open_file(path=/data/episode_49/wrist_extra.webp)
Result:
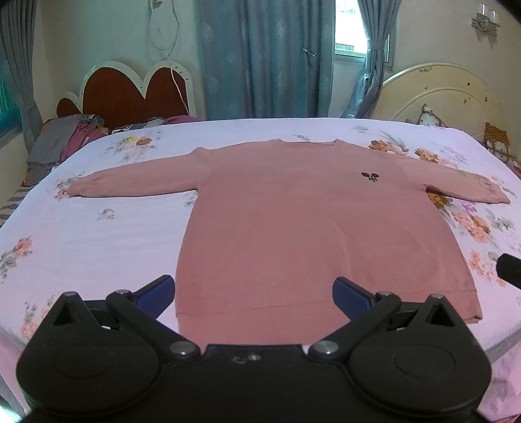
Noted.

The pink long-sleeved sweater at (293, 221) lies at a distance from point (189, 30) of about 166.1 centimeters.
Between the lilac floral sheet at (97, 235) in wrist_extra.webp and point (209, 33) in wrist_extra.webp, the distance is 149.2 centimeters.
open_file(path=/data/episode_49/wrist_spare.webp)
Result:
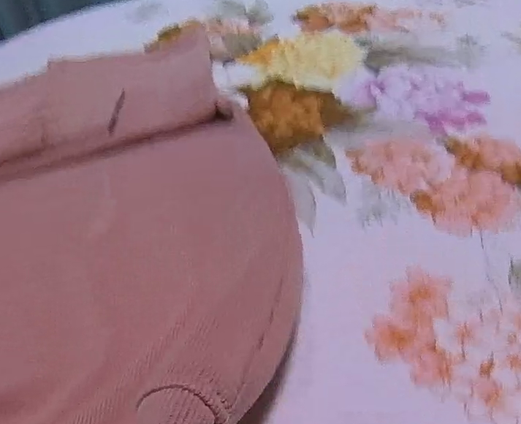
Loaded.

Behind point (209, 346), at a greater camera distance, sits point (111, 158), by 17.0 centimeters.
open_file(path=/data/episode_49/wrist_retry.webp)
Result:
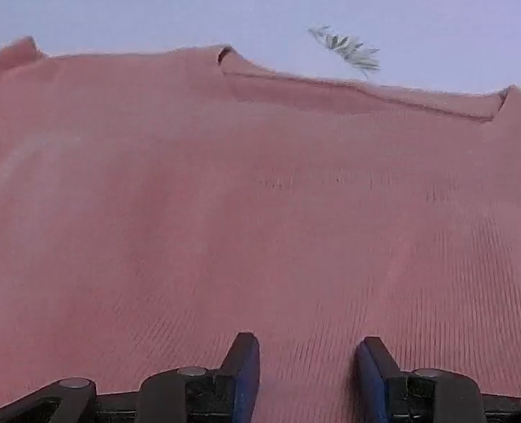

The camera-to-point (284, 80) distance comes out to 28.5 centimeters.
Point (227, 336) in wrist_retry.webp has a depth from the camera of 14.9 centimeters.
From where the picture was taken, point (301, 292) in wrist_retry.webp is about 15.8 centimeters away.
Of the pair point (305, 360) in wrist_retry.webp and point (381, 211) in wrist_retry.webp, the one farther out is point (381, 211) in wrist_retry.webp.
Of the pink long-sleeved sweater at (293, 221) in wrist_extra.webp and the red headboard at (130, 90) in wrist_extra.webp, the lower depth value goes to the pink long-sleeved sweater.
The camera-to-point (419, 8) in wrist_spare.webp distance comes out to 58.3 centimeters.
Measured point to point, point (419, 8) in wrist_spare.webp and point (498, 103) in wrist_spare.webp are 24.6 centimeters apart.
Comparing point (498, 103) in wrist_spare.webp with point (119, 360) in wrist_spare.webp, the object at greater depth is point (498, 103) in wrist_spare.webp.
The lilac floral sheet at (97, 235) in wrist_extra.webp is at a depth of 40.1 centimeters.
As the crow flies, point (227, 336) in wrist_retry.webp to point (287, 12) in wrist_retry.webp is 27.9 centimeters.
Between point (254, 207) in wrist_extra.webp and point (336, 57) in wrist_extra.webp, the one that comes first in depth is point (254, 207) in wrist_extra.webp.
